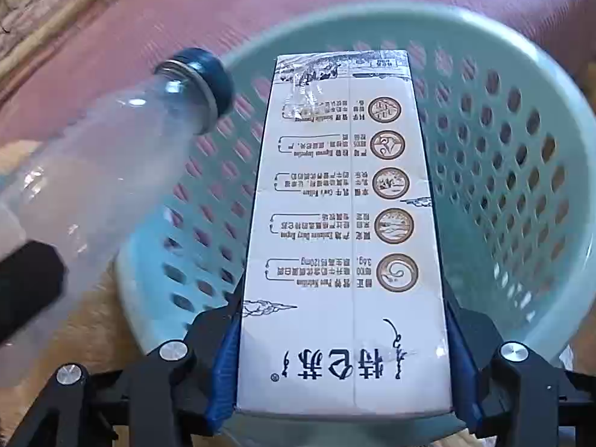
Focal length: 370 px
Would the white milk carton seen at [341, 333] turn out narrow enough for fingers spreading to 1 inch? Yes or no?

no

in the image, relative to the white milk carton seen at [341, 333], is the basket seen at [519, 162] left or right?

right

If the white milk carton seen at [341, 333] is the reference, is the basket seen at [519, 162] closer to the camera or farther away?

farther

